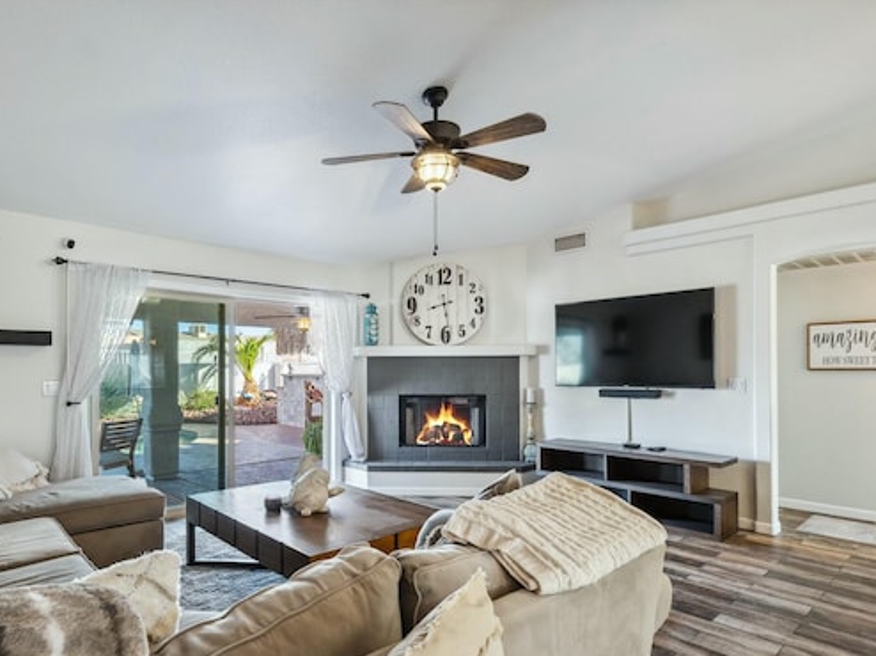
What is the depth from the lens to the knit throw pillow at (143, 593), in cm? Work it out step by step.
Opposite edges: (76, 580), (181, 580)
Actual size across the view ≈ 20.1 cm
Size in the image = 181 - 76 = 105 px
Focal length ≈ 530 px
Depth = focal length * actual size / size in the image = 530 * 20.1 / 105 = 101.5 cm
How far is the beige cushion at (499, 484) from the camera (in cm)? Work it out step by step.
Opposite edges: (473, 497), (522, 477)
Actual size across the view ≈ 18.4 cm
Size in the image = sqrt((522 - 473)^2 + (497 - 477)^2) = 53 px
Depth = focal length * actual size / size in the image = 530 * 18.4 / 53 = 184.0 cm
